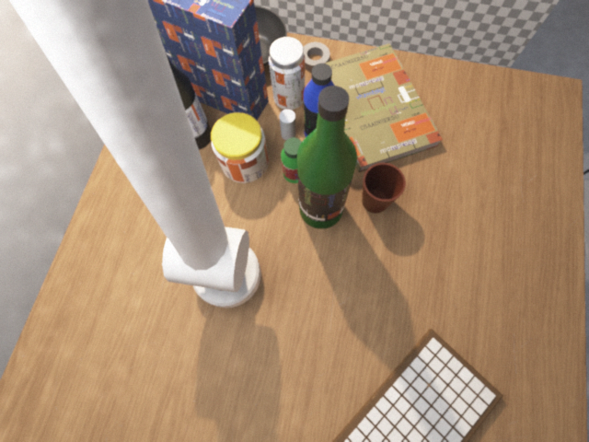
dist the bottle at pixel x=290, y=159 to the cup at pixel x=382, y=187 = 17 centimetres.
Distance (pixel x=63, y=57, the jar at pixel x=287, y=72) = 46 centimetres.
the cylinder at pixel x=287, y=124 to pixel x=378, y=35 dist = 66 centimetres.
